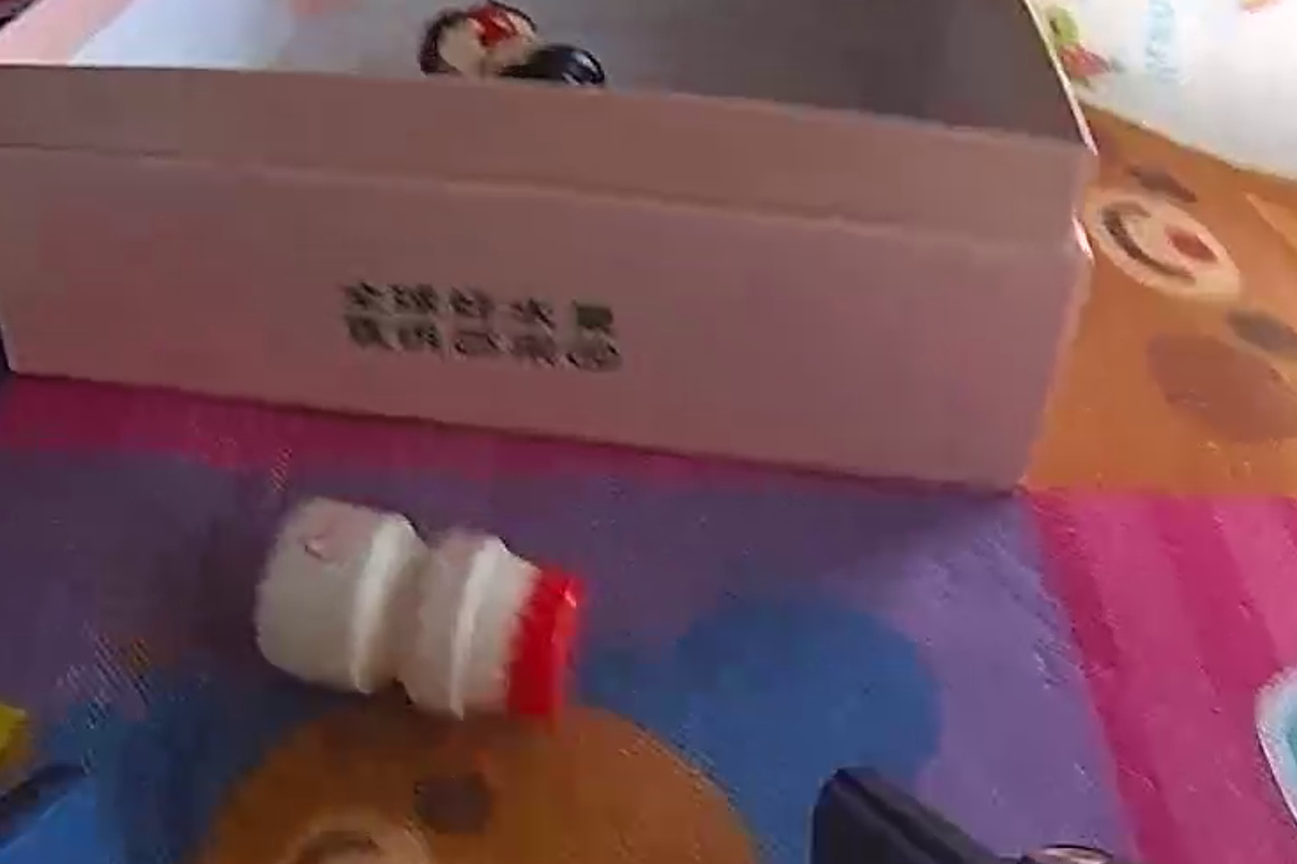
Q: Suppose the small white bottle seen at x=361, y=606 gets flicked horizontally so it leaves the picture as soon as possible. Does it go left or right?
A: left
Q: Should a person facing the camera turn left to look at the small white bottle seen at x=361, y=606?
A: no
